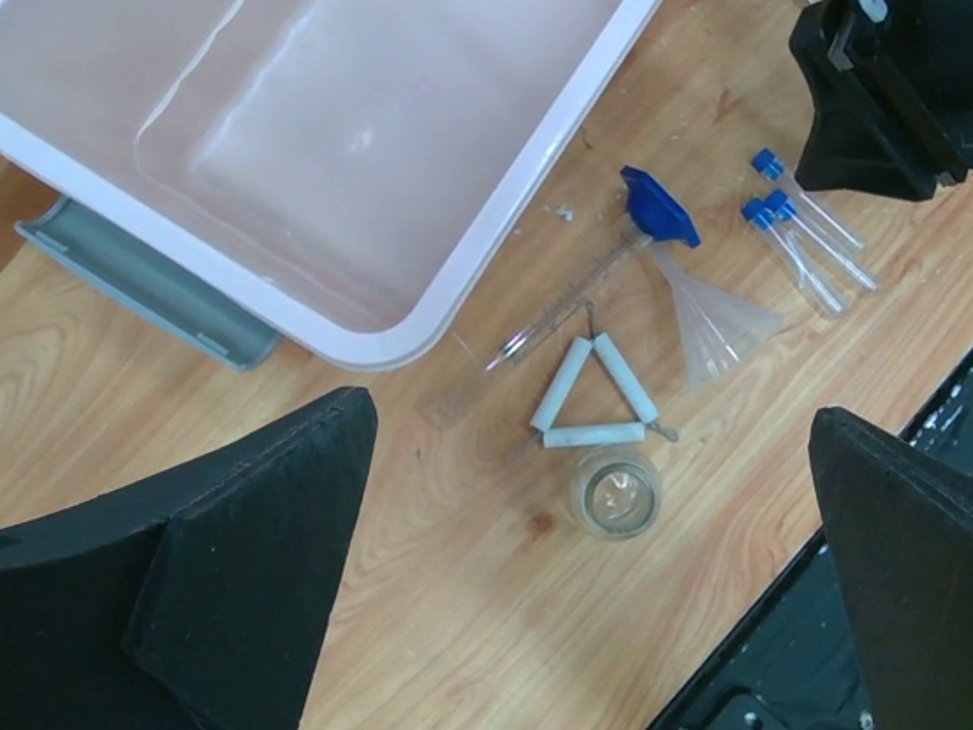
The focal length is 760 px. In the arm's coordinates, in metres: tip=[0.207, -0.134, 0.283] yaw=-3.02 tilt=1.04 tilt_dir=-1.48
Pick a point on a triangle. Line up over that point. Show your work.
Triangle: pixel (593, 398)
Going straight down, the gripper lands at: (567, 430)
Offset right in the picture ≈ 0.013 m
Offset up in the picture ≈ 0.018 m
Picture right, in the arm's axes = (cos(yaw), sin(yaw)) = (cos(-3.02), sin(-3.02)) = (-0.993, -0.121)
Picture up, in the arm's axes = (-sin(yaw), cos(yaw)) = (0.121, -0.993)
Move = offset right * picture right + offset up * picture up = 0.013 * (-0.993, -0.121) + 0.018 * (0.121, -0.993) = (-0.011, -0.019) m
Target = tip + move = (0.207, -0.134) + (-0.011, -0.019) = (0.196, -0.153) m
Length of the move = sqrt((-0.011)^2 + (-0.019)^2) = 0.022 m
Lined up to begin with (within 0.02 m)? 0.022 >= 0.02, so no
